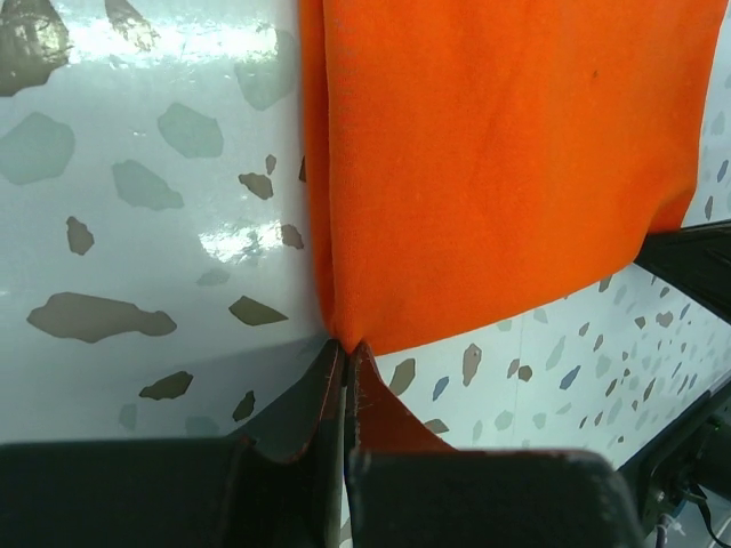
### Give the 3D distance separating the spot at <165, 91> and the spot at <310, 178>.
1.7 in

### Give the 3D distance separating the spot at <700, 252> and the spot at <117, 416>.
10.4 in

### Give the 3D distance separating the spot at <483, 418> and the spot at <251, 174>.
6.4 in

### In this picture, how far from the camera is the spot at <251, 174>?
4.7 in

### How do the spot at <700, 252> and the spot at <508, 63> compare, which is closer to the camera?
The spot at <508, 63>

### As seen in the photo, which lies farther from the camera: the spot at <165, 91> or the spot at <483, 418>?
The spot at <483, 418>

